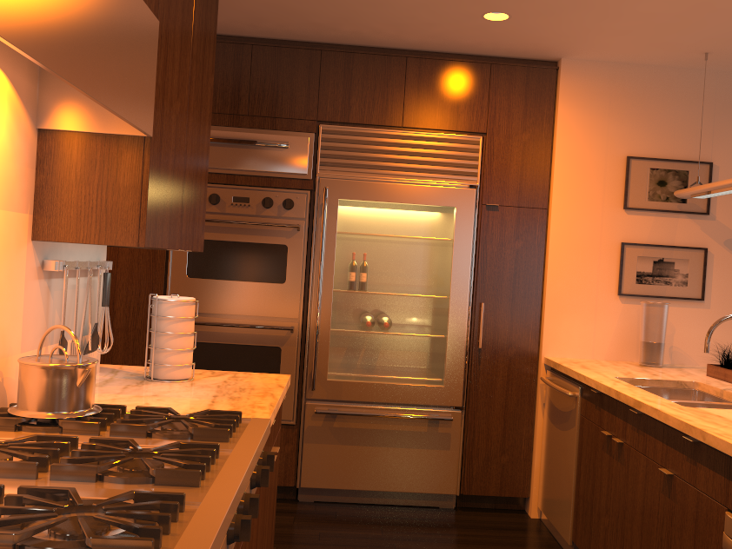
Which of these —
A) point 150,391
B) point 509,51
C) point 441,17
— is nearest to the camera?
point 150,391

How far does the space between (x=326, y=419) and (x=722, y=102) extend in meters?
2.86

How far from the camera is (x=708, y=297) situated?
14.2 feet

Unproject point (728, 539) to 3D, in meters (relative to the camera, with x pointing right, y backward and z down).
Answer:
(1.05, -2.20, 0.76)

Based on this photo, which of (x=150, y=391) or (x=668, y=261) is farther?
(x=668, y=261)

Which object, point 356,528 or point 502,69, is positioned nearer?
point 356,528

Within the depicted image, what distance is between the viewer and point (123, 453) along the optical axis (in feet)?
5.49

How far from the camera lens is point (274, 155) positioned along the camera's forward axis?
14.0 feet

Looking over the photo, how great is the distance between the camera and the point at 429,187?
4290 mm

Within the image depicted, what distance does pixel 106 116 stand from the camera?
6.94 ft

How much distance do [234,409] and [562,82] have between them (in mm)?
2901

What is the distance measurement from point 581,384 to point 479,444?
2.69ft

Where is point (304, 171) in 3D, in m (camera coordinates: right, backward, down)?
(-0.34, -4.28, -0.57)

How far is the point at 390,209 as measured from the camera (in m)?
4.31

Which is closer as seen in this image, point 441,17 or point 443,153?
point 441,17

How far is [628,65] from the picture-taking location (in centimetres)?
430

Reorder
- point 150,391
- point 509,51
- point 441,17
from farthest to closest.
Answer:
point 509,51
point 441,17
point 150,391

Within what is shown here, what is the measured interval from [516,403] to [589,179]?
1330 millimetres

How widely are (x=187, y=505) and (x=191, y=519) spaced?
0.10 meters

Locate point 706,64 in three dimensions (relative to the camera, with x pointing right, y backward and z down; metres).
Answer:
(1.88, -4.21, -1.16)

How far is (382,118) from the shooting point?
14.1 feet

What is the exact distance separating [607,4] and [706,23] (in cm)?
54

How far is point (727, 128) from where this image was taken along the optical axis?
14.2 feet
